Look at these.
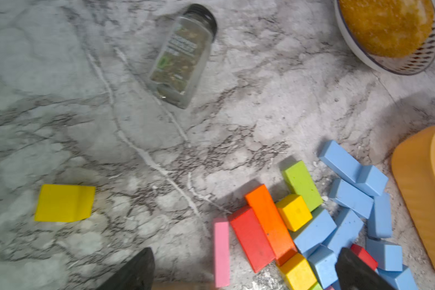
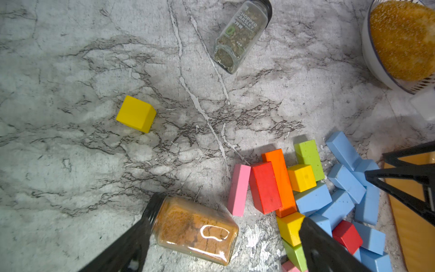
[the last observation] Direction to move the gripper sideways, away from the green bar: left.
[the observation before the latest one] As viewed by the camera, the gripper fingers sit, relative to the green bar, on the left.
